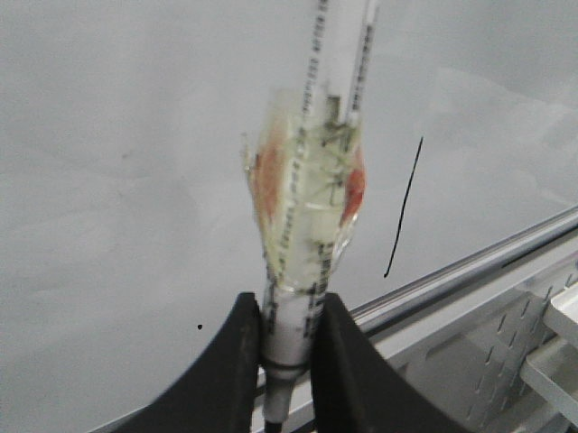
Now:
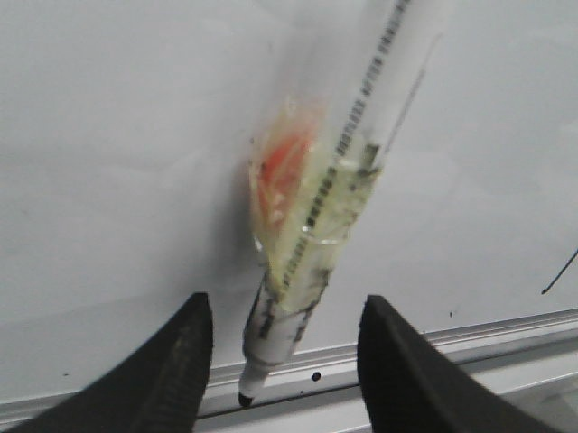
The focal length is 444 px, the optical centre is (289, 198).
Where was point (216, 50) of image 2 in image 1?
[86, 206]
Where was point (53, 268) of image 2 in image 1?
[11, 370]
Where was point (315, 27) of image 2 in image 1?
[148, 174]
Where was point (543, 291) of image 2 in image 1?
[384, 276]
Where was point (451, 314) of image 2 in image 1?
hidden
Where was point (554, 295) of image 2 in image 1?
[393, 275]
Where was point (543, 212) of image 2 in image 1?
[355, 228]
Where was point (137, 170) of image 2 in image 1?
[53, 290]
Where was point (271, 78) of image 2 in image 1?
[129, 210]
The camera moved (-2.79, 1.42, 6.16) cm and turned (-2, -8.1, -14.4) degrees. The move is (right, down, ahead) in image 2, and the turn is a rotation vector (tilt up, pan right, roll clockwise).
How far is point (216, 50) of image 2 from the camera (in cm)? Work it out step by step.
Match in image 1: (86, 206)
Lens distortion: small
With the camera's turn undone = (86, 206) rotated by (2, 8.1, 14.4) degrees = (163, 150)
Disparity in y = 150 - 50 = 100 px
Pixels from centre = 150 - 198 = -48 px
Depth = (focal length · move down - pixels from centre · move ahead) / disparity = (444 · 1.42 - (-48) · 6.16) / 100 = (630.48 - (-295.68)) / 100 = 926.16 / 100 = 9.3 cm
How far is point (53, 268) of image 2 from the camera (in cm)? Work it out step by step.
Match in image 1: (11, 370)
Lens distortion: small
With the camera's turn undone = (11, 370) rotated by (2, 8.1, 14.4) degrees = (65, 280)
Disparity in x = 65 - 53 = 12 px
Pixels from centre = 65 - 289 = -224 px
Depth = (focal length · move right - pixels from centre · move ahead) / disparity = (444 · (-2.79) - (-224) · 6.16) / 12 = (-1238.76 - (-1379.84)) / 12 = 141.08 / 12 = 11.8 cm
